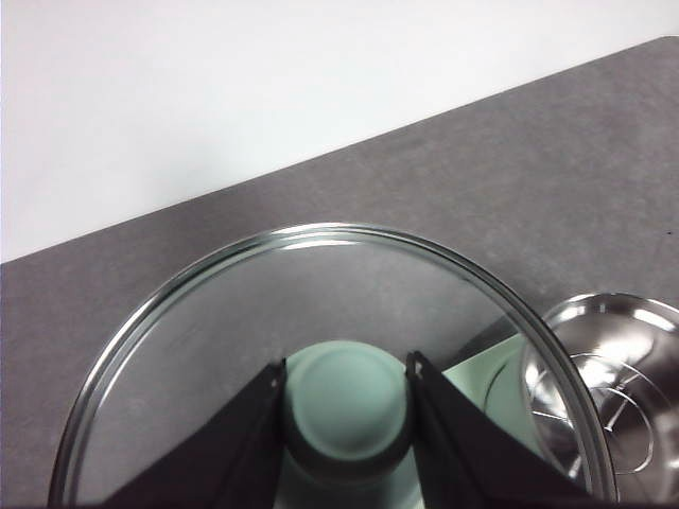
**Question:** Need depth of the lid located at (192, 318) from the camera. Report lengths in centimeters. Roughly is fine. Format: JSON
**Answer:** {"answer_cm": 16}

**Question:** Can you measure point (141, 33) to point (367, 93), in centimeters? Roughly is fine. Format: JSON
**Answer:** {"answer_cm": 26}

**Question:** What depth would a depth sensor at the camera report for the small steamer located at (615, 392), in centimeters? Roughly is fine. Format: JSON
**Answer:** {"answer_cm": 40}

**Question:** i need the depth for point (502, 233)
Report lengths in centimeters. Roughly is fine. Format: JSON
**Answer:** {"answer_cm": 55}

